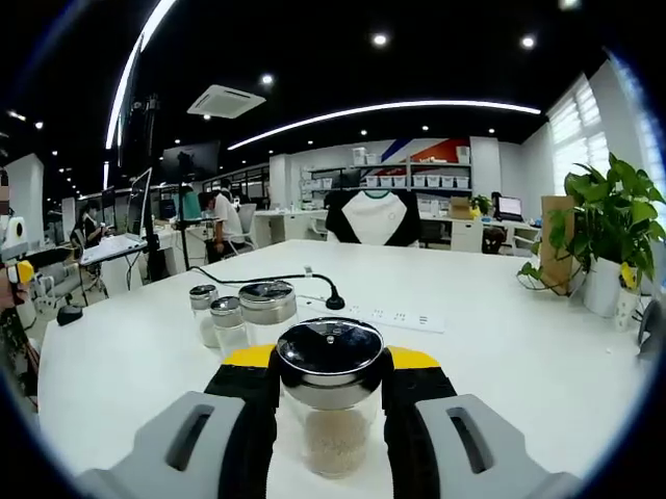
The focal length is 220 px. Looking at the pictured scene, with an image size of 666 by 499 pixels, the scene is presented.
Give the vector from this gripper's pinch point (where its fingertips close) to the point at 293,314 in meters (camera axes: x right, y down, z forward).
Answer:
(-0.045, 0.004, 0.065)

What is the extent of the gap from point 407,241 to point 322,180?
4.840 meters

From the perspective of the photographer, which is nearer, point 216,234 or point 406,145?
point 216,234

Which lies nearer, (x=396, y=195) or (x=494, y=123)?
(x=396, y=195)

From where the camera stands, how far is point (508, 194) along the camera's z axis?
351.8 centimetres

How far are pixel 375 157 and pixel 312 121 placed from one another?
1.928m

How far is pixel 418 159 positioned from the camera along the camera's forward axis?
4.539 meters

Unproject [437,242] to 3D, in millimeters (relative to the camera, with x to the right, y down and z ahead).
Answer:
(1708, -103, 3223)

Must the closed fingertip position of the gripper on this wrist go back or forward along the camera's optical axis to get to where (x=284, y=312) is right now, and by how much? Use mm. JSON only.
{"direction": "forward", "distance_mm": 54}

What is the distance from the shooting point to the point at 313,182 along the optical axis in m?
5.593

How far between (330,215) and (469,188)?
4.108m

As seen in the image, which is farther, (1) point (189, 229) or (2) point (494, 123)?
(2) point (494, 123)

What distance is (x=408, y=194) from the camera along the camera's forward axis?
1.033 m

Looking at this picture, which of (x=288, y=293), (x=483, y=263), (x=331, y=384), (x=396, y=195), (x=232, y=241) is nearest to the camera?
(x=331, y=384)

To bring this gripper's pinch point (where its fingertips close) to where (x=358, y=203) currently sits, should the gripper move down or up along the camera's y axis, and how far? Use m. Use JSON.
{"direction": "up", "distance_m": 0.290}

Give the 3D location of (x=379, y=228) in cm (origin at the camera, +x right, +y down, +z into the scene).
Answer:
(23.5, -10.2, 104.4)

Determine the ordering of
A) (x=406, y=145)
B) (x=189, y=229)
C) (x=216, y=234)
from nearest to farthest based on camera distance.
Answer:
(x=189, y=229) < (x=216, y=234) < (x=406, y=145)

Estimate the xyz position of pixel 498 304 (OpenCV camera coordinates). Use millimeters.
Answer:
(353, 116, 351)

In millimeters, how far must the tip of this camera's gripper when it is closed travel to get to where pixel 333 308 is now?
278

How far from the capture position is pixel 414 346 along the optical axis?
0.905 feet

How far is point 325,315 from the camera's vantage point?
0.378 m

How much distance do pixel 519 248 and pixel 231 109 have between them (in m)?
4.043

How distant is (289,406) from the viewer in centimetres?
18.4

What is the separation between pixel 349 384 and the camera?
0.265 feet

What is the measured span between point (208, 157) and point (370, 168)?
13.281 ft

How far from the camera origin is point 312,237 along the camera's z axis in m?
3.578

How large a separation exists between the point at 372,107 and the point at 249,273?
3.481 metres
